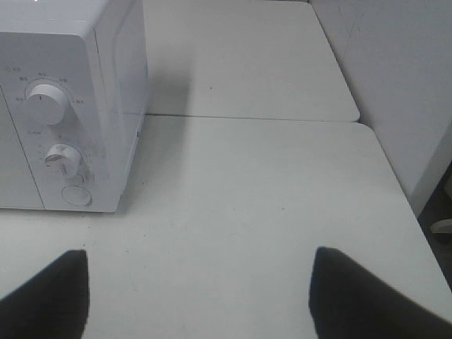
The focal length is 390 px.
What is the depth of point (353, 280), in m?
0.10
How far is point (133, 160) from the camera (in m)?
0.61
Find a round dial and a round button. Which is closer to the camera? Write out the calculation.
Round dial: pixel (47, 103), depth ≈ 37.7 cm
Round button: pixel (76, 195), depth ≈ 48.9 cm
Comparison: 37.7 < 48.9
Answer: round dial
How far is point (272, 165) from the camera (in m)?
0.61
